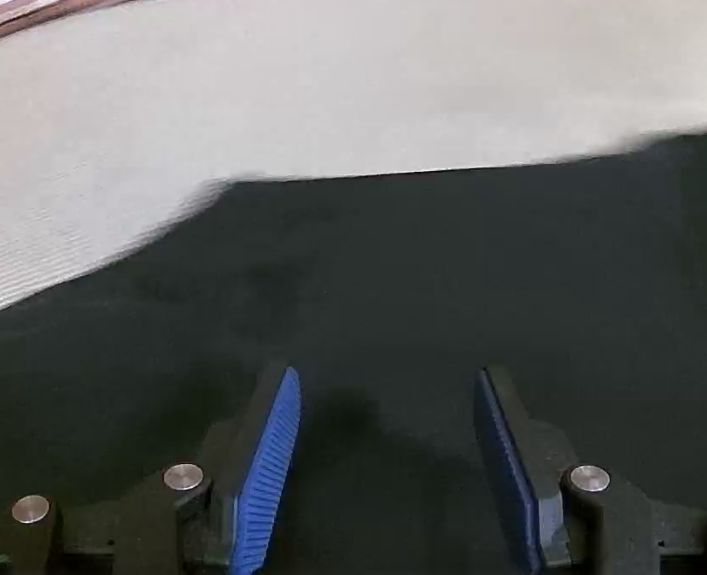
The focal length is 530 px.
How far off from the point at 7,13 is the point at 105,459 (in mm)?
370

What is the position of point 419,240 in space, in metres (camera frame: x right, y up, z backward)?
(0.029, 0.021, -0.231)

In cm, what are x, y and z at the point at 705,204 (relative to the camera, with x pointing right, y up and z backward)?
(20.7, 4.5, -25.7)

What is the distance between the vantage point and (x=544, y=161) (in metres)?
0.272

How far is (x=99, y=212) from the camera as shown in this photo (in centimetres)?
24.2

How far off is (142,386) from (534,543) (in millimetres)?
156

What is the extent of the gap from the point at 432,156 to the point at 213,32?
0.194 meters

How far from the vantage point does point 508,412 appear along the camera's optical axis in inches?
3.84

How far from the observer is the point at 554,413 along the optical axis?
0.624ft

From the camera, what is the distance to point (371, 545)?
6.27 inches

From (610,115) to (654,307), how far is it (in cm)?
15.0

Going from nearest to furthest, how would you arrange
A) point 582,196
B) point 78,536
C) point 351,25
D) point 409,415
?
point 78,536 → point 409,415 → point 582,196 → point 351,25

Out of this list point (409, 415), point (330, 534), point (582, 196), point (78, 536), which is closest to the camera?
point (78, 536)

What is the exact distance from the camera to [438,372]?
0.643 feet

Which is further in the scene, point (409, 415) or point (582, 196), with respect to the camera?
point (582, 196)

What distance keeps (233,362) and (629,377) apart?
0.529 ft

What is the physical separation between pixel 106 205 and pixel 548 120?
0.846 feet

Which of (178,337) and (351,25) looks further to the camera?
(351,25)

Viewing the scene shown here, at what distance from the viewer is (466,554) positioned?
15.7 centimetres

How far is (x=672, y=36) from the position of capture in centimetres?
38.0

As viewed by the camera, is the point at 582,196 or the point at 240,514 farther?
the point at 582,196

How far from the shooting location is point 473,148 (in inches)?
10.88

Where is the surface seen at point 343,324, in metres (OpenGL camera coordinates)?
(-0.004, -0.014, -0.205)
